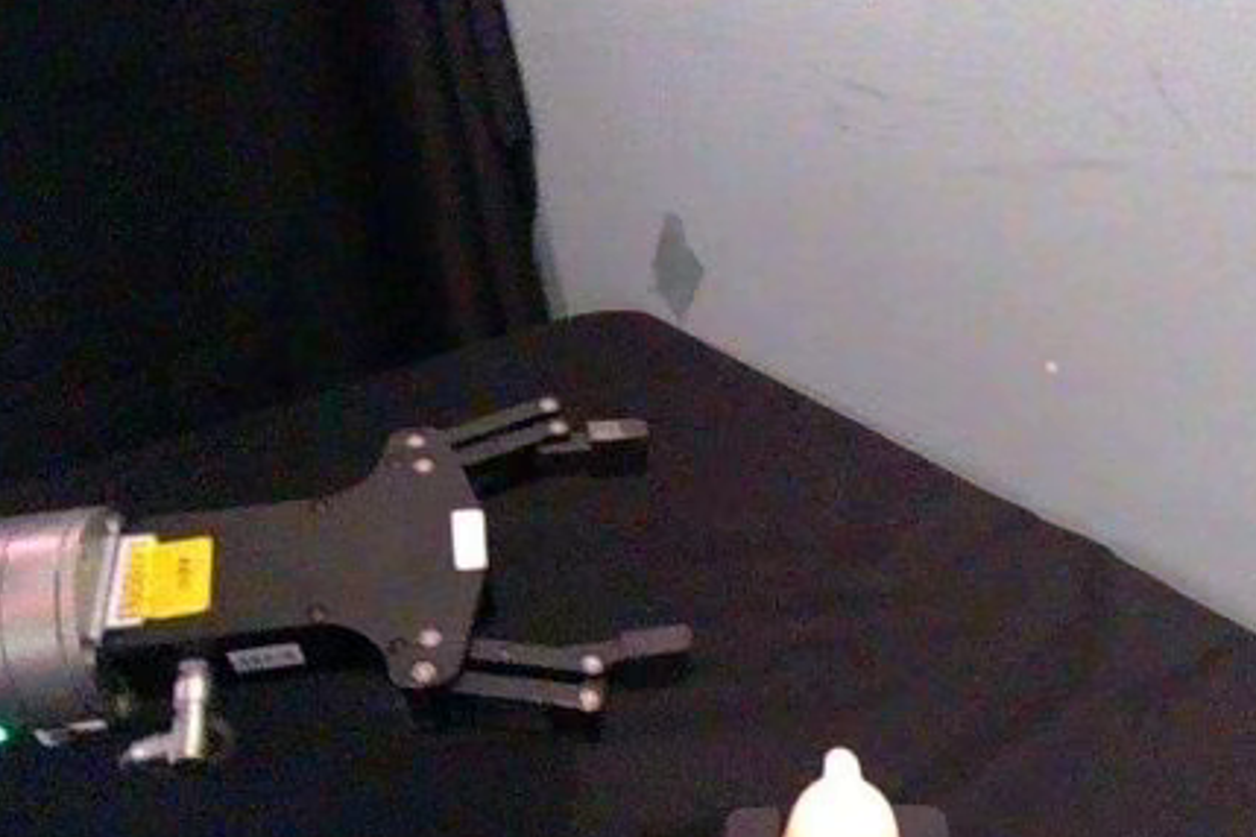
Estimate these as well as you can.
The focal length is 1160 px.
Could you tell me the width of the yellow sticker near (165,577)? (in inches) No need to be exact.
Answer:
Best guess: 1 in.
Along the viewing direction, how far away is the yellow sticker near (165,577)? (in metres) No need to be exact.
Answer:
0.30 m from the camera.
